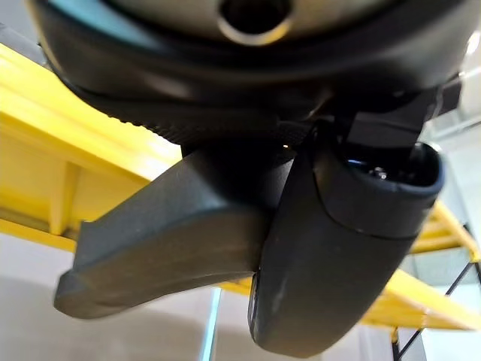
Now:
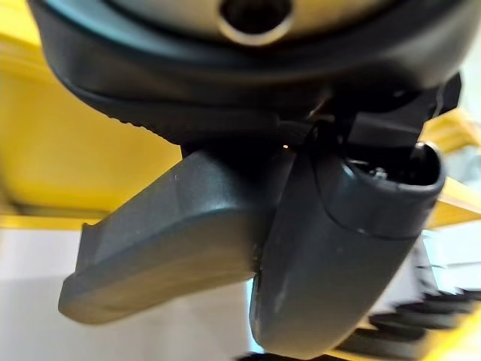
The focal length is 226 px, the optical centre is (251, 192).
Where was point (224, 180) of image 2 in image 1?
moved
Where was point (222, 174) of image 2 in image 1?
moved
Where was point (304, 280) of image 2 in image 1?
on the gripper
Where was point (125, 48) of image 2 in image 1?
on the gripper
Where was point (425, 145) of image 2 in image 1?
on the gripper
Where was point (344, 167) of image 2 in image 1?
on the gripper
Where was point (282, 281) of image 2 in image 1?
on the gripper
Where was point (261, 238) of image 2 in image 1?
on the gripper
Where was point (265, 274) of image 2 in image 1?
on the gripper
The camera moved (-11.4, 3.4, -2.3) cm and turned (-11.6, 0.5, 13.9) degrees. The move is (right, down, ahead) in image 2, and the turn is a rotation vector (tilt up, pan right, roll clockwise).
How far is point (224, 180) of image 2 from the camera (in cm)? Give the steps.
Match in image 1: it moved, so can't triangulate
Depth by eye ~ 8.4 cm
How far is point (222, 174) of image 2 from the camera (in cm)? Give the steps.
Match in image 1: it moved, so can't triangulate
Depth by eye ~ 8.5 cm
